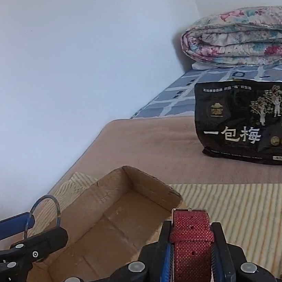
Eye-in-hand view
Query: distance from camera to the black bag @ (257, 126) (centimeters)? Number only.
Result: 33.5
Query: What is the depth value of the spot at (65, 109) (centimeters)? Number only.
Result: 62.2
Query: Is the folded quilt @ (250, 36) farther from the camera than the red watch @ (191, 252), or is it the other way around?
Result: folded quilt
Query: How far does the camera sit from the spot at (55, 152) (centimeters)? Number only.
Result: 59.7
